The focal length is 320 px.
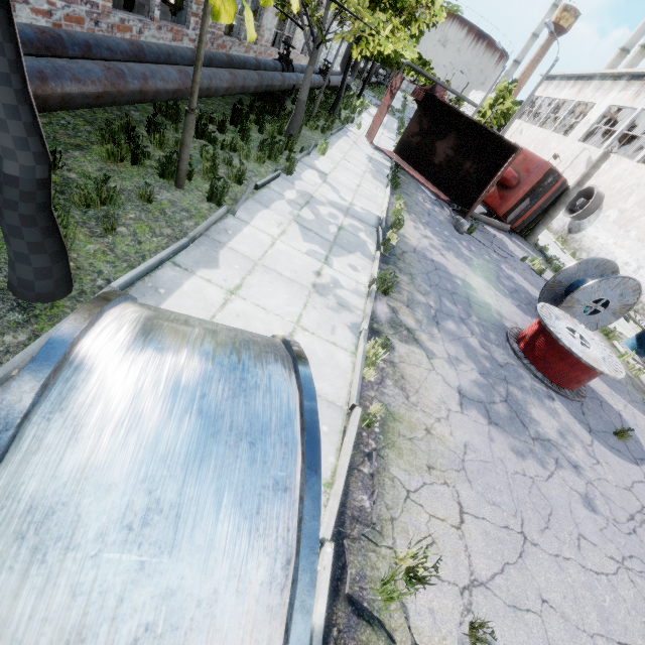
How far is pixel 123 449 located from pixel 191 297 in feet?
11.7

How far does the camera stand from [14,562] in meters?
0.71

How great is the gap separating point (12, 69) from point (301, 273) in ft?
13.2

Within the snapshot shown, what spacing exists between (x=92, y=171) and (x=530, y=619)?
805 centimetres

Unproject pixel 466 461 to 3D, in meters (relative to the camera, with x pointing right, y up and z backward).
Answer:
(1.90, -1.84, -4.27)

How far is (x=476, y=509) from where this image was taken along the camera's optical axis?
12.5 feet

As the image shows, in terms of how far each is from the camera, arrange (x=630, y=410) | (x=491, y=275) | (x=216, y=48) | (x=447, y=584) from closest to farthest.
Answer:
(x=447, y=584), (x=630, y=410), (x=491, y=275), (x=216, y=48)

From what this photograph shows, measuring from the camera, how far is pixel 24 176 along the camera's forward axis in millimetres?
2508

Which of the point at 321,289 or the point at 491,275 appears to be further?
the point at 491,275

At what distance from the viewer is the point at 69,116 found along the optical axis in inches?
236

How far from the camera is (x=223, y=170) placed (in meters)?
7.19

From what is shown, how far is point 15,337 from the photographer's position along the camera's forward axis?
2.94 m

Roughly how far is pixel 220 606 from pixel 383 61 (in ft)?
66.0

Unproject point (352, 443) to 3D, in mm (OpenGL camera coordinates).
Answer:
(325, -1328, -3525)

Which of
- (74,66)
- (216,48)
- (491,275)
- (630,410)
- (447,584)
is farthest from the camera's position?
(216,48)

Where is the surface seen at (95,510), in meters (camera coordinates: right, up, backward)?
(-0.56, -0.47, -0.80)

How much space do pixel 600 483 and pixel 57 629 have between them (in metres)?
7.02

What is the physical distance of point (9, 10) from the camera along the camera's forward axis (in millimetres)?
2037

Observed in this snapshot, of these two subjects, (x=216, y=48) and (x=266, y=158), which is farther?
(x=216, y=48)

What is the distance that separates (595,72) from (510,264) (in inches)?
1095

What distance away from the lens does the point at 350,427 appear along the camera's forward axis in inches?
146

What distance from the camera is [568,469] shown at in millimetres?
5098

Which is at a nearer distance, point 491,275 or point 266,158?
point 266,158
